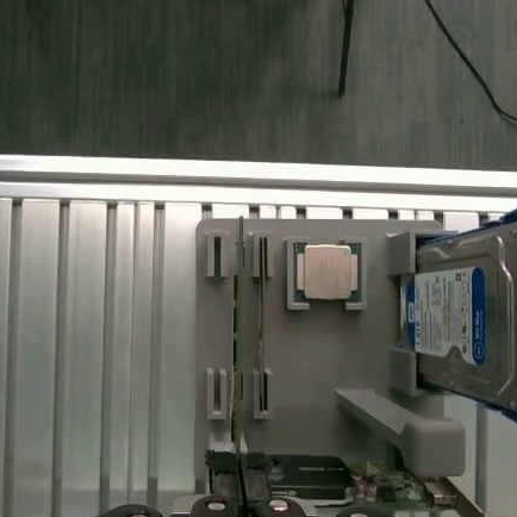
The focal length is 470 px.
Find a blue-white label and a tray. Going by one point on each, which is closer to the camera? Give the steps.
Blue-white label: at (463, 315), depth ≈ 29.3 cm
Tray: at (311, 359), depth ≈ 38.6 cm
Comparison: 29.3 < 38.6
Closer to the camera: blue-white label
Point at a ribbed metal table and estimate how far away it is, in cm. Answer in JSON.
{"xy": [72, 359], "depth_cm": 38.7}
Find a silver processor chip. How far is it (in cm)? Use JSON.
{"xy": [326, 272], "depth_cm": 37.4}
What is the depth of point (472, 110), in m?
1.292
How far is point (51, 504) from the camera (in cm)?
38.3
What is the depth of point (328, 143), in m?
1.266
